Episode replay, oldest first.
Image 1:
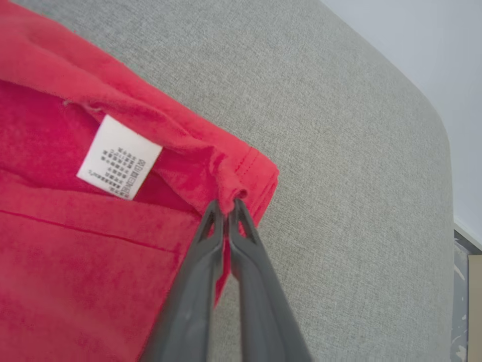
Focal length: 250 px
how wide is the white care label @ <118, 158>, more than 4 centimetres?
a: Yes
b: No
b
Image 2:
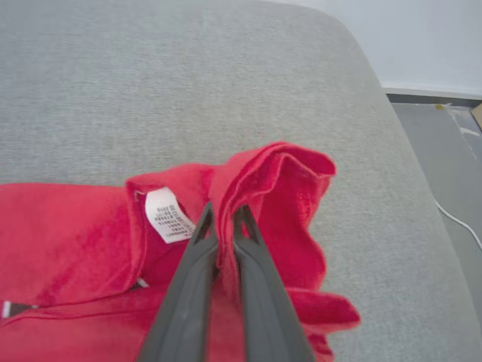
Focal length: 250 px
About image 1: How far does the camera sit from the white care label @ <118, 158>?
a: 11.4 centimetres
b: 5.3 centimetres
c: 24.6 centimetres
a
